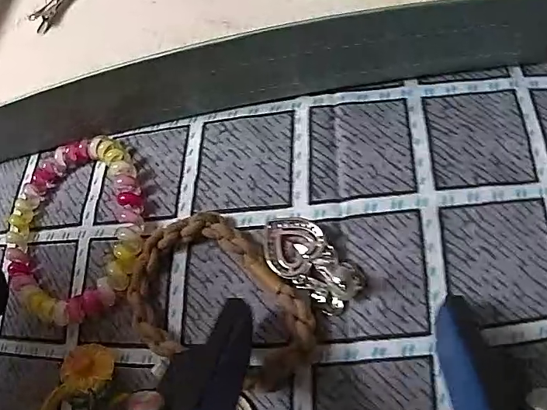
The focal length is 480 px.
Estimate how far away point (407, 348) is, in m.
0.124
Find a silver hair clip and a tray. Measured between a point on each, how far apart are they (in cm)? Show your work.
Silver hair clip: at (300, 255), depth ≈ 13.7 cm
Tray: at (119, 72), depth ≈ 14.1 cm
Difference across the image ≈ 8.3 cm
Depth difference = 14.1 − 13.7 = 0.4 cm
Total distance = √(difference across the image² + depth difference²) = √(8.3² + 0.4²) = 8.3 cm
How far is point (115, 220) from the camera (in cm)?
15.4
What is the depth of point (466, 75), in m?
0.166
